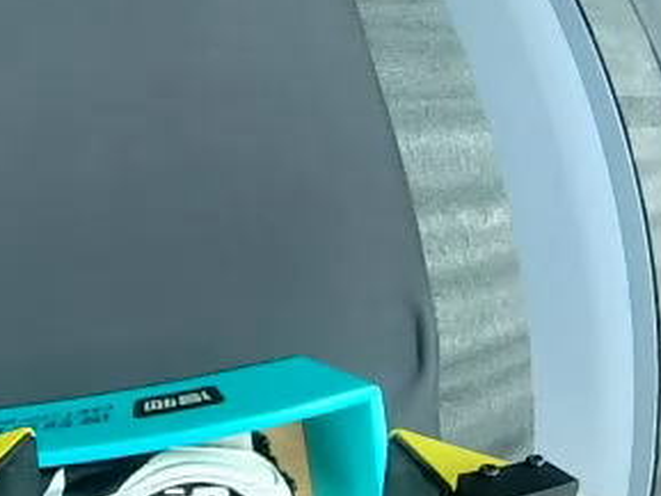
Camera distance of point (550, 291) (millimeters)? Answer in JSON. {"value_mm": 822}
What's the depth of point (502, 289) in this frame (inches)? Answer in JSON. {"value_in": 18.7}
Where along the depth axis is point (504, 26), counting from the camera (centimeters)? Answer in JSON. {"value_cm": 78.2}
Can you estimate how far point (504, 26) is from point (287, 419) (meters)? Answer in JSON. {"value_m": 0.811}
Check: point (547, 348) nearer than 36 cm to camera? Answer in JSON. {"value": false}
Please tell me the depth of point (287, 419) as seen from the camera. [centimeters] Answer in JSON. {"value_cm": 23.7}
